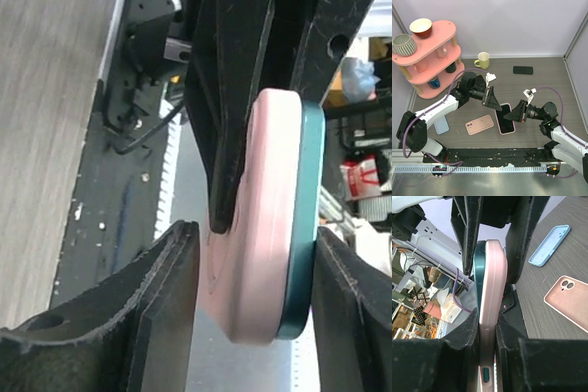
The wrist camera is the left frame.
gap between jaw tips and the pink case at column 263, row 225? 26 mm
